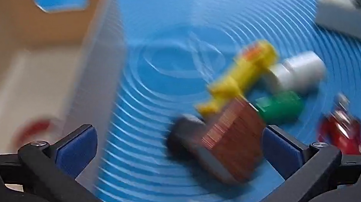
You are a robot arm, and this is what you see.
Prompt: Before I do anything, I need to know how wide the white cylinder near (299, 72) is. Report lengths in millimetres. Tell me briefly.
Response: Around 43 millimetres, I'd say.

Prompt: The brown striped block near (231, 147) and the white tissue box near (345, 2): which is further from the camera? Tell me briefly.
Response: The white tissue box is farther.

